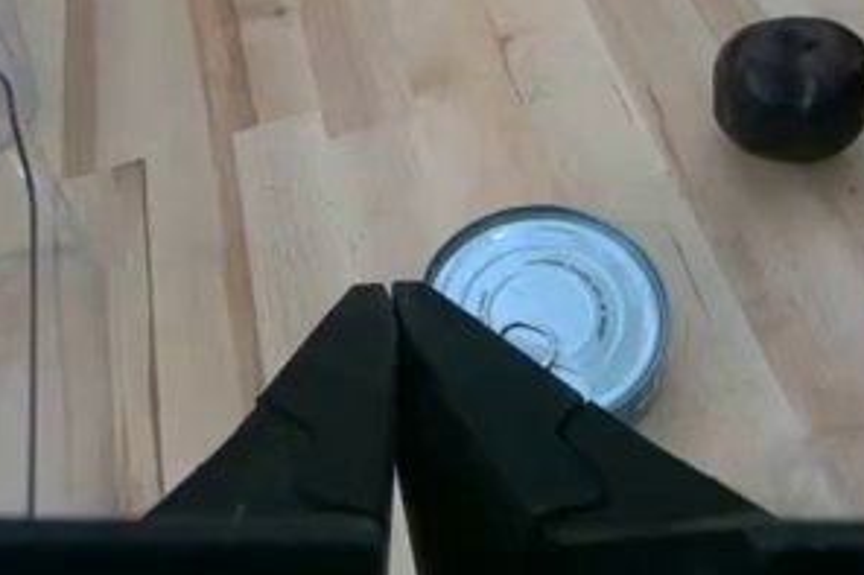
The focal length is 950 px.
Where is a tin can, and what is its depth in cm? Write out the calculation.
Location: (541, 269)
Endpoints: (476, 223), (663, 357)
Size in the image = √((663 − 476)² + (357 − 223)²) = 230 px
Physical size ≈ 8.0 cm
Depth = focal length × physical size / size in the image = 950 × 8.0 / 230 = 33.0 cm
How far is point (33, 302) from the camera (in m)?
0.416
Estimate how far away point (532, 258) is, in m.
0.340
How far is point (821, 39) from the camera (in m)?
0.345
